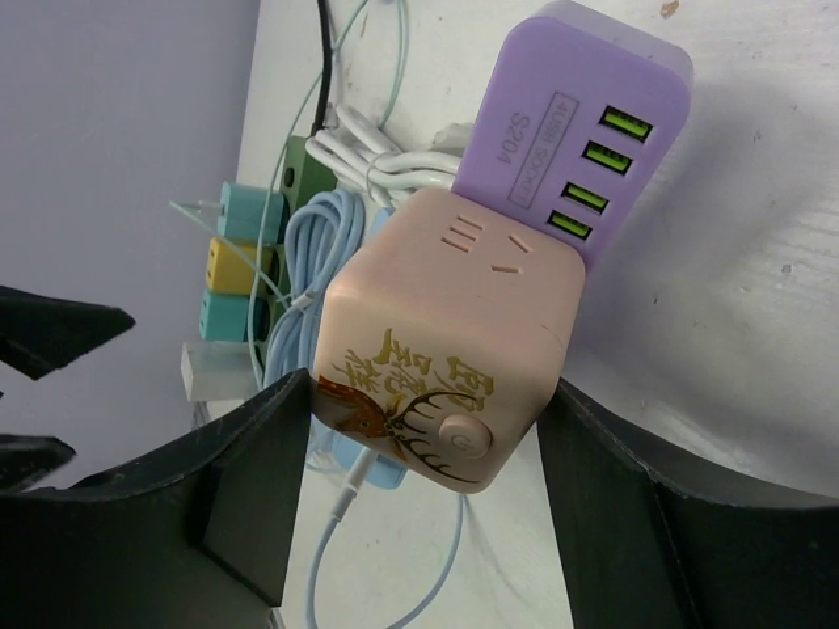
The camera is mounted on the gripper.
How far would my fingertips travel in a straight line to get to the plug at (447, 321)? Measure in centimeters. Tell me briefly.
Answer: Measured from the fingertips, the plug at (447, 321) is 3.8 cm away.
